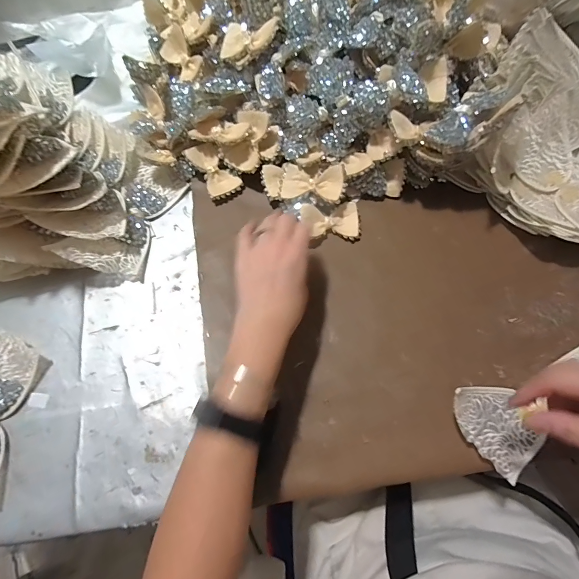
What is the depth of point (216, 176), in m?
0.463
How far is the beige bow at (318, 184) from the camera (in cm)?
43.9
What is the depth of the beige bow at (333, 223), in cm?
44.2
